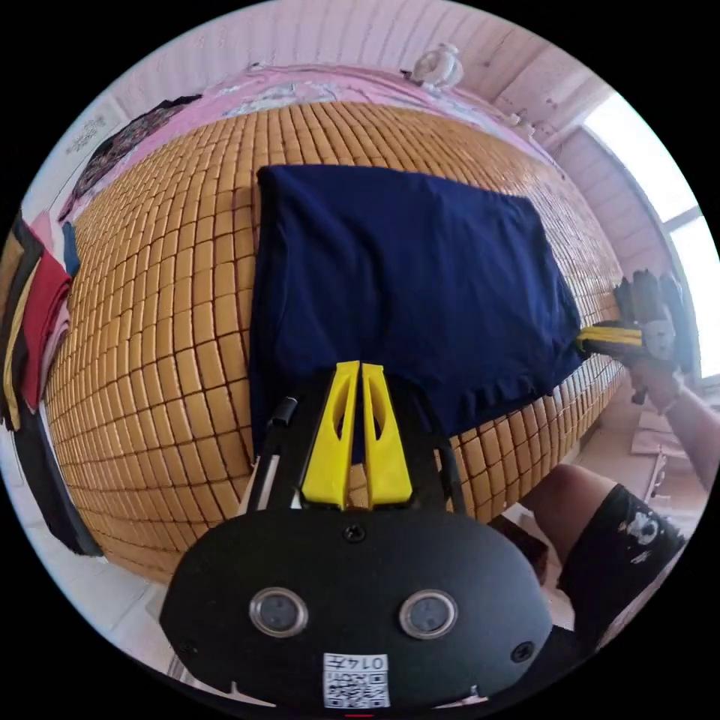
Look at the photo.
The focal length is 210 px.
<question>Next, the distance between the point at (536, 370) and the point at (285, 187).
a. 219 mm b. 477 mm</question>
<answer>b</answer>
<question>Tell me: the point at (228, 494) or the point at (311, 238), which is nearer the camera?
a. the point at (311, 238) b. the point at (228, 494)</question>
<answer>b</answer>
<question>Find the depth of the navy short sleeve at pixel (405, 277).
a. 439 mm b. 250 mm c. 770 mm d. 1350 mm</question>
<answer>b</answer>
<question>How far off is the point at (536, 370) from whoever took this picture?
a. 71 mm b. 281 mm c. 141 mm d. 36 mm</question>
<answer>b</answer>
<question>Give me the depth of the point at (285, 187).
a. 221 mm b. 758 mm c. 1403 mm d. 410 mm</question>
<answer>a</answer>
